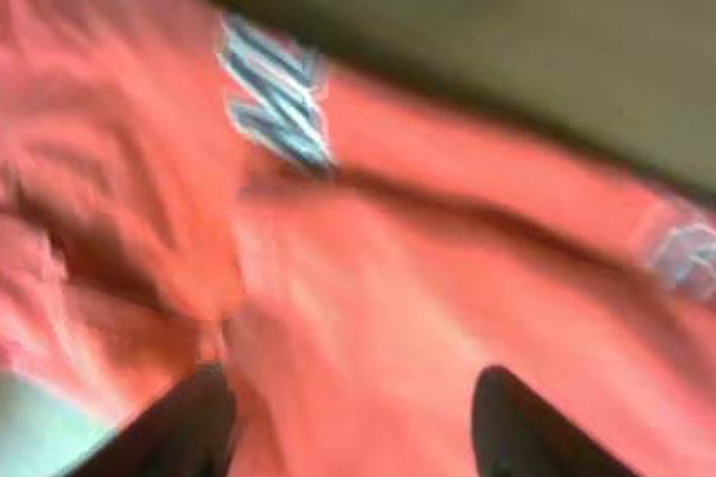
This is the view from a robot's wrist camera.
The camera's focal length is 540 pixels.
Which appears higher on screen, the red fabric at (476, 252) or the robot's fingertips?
the red fabric at (476, 252)

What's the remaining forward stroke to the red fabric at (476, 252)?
8.1cm

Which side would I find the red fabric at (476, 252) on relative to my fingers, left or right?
right

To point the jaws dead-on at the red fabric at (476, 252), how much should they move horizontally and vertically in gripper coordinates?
right 4.1cm, then down 2.0cm

